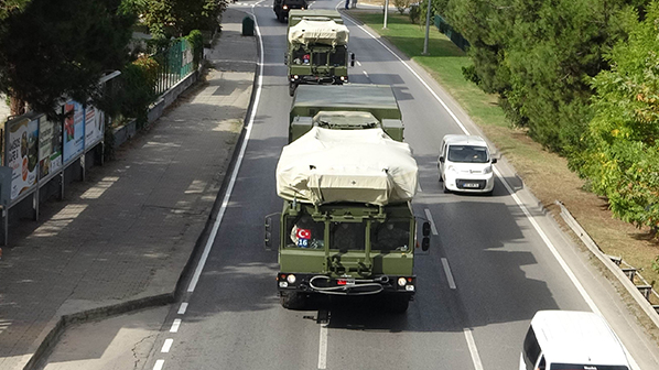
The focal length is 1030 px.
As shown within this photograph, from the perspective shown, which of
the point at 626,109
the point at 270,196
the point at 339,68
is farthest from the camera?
the point at 339,68

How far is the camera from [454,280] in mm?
24702

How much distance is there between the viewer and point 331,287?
2032 cm

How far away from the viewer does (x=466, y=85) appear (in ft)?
189

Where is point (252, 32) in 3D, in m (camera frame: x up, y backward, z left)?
(11.21, -75.83, 5.62)

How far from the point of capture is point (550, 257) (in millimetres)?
27085

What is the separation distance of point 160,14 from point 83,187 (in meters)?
24.7

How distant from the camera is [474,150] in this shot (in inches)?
1344

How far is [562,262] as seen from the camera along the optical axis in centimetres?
2664

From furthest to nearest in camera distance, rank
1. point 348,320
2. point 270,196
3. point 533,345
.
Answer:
point 270,196 → point 348,320 → point 533,345

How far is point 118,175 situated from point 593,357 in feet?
67.8

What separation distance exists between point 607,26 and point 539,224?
9152 mm

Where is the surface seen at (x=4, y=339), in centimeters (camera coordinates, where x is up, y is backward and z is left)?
(-285, -1890, 596)

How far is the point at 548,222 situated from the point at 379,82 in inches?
1040

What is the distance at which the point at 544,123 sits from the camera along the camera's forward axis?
39.1 meters

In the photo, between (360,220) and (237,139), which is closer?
(360,220)

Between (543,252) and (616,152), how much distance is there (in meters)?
3.31

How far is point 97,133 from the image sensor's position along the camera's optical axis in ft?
106

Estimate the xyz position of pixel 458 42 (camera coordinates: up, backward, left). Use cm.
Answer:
(1078, -7768, -979)

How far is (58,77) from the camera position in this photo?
24696mm

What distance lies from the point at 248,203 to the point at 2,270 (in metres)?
9.63

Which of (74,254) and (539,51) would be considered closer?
(74,254)

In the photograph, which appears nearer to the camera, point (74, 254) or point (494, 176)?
point (74, 254)
